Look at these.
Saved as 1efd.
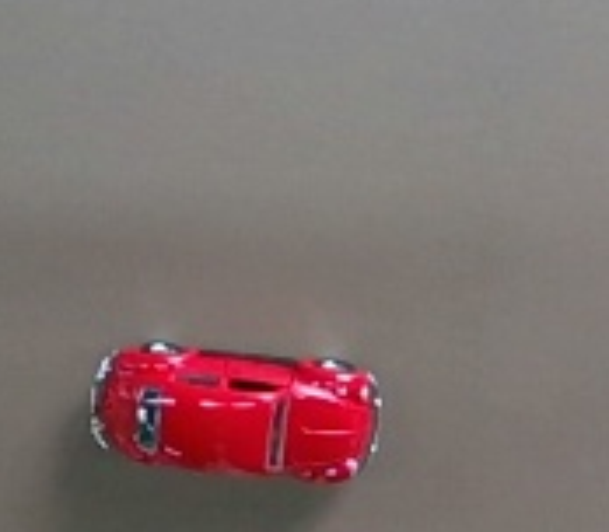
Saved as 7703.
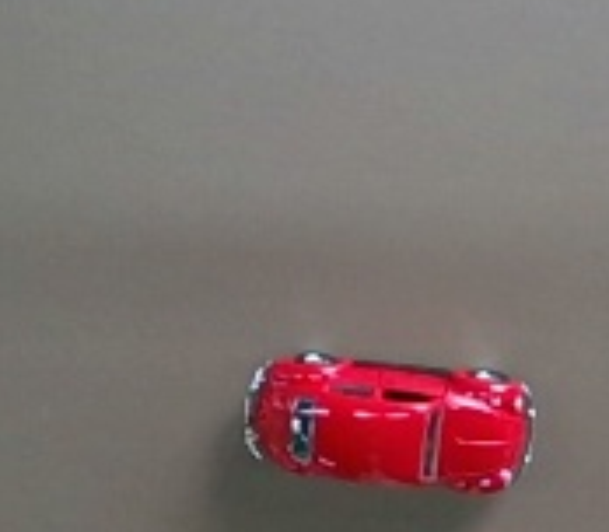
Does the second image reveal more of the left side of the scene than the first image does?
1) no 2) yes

2

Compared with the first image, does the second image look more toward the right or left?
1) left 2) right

1

